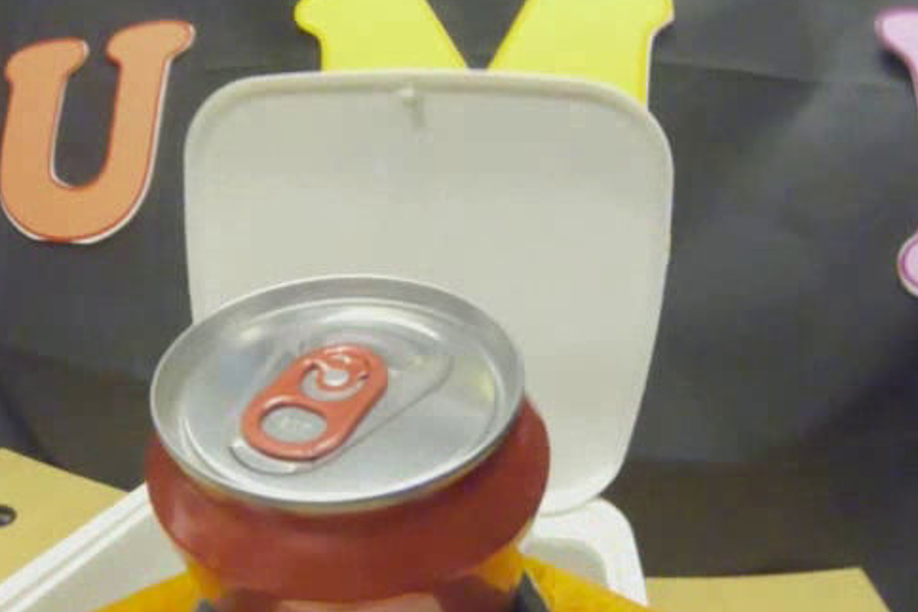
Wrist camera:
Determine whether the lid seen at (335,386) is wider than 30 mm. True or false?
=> True.
